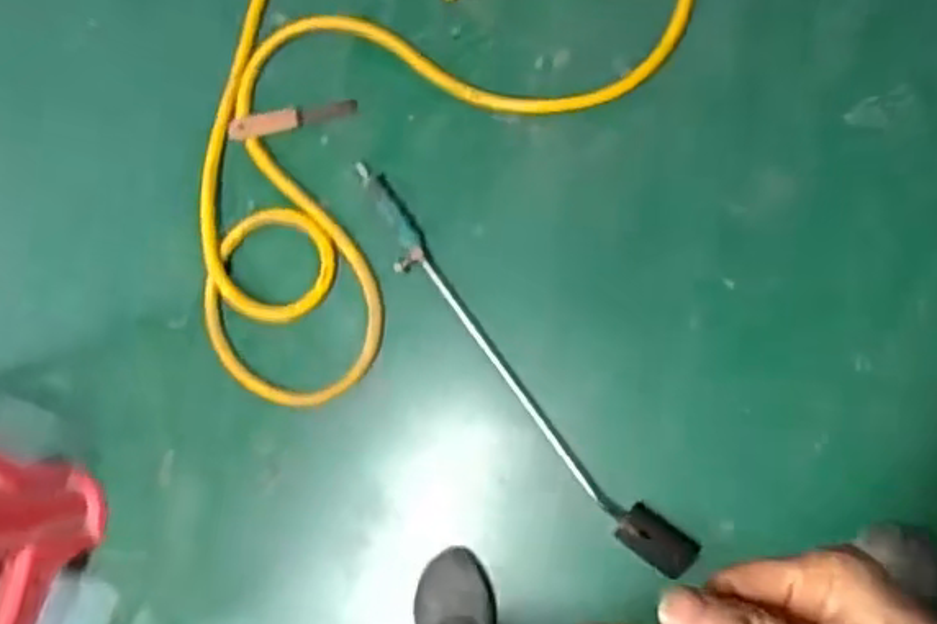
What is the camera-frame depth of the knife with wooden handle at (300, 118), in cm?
132.0
